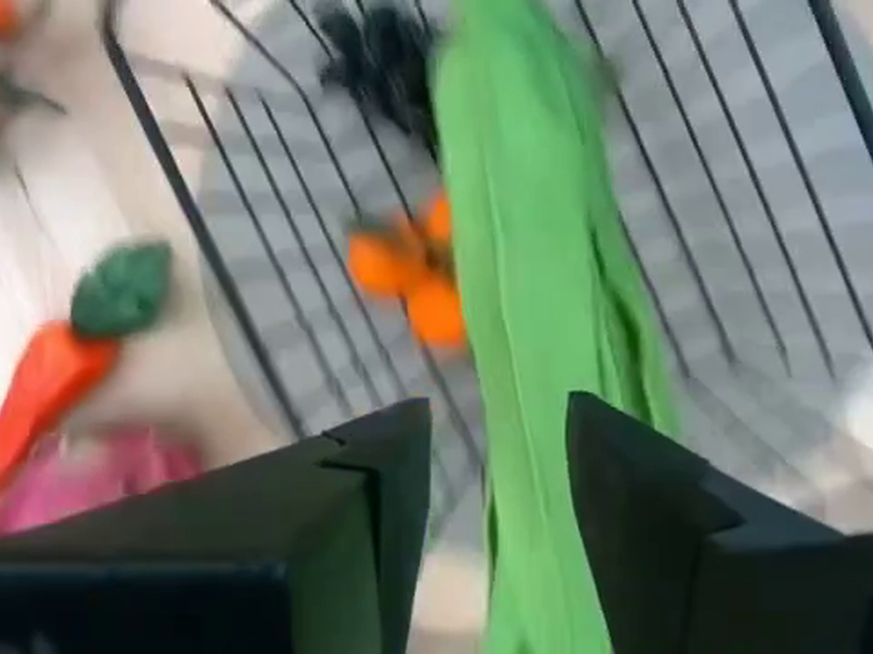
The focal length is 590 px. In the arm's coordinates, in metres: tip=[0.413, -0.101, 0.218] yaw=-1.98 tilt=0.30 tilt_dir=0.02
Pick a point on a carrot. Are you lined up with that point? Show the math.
Carrot: pixel (62, 366)
Going straight down, the gripper lands at: (509, 327)
Gap right in the image ≈ -0.241 m
Gap up in the image ≈ -0.022 m
Image right, in the arm's axes = (cos(yaw), sin(yaw)) = (cos(-1.98), sin(-1.98)) = (-0.398, -0.917)
Image up, in the arm's axes = (-sin(yaw), cos(yaw)) = (0.917, -0.398)
Move = gap right × image right + gap up × image up = -0.241 × (-0.398, -0.917) + (-0.022) × (0.917, -0.398) = (0.076, 0.230) m
Goal = tip + move = (0.413, -0.101) + (0.076, 0.230) = (0.489, 0.129) m
Distance to move = √(0.076² + 0.230²) = 0.242 m
Lined up (within 0.02 m)? 0.242 ≥ 0.02, so no
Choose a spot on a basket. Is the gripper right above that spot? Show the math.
Basket: pixel (833, 411)
Going straight down, the gripper lands at: (509, 327)
Gap right in the image ≈ 0.173 m
Gap up in the image ≈ -0.043 m
Image right, in the arm's axes = (cos(yaw), sin(yaw)) = (cos(-1.98), sin(-1.98)) = (-0.398, -0.917)
Image up, in the arm's axes = (-sin(yaw), cos(yaw)) = (0.917, -0.398)
Move = gap right × image right + gap up × image up = 0.173 × (-0.398, -0.917) + (-0.043) × (0.917, -0.398) = (-0.108, -0.142) m
Goal = tip + move = (0.413, -0.101) + (-0.108, -0.142) = (0.305, -0.243) m
Distance to move = √((-0.108)² + (-0.142)²) = 0.178 m
Lined up (within 0.02 m)? 0.178 ≥ 0.02, so no
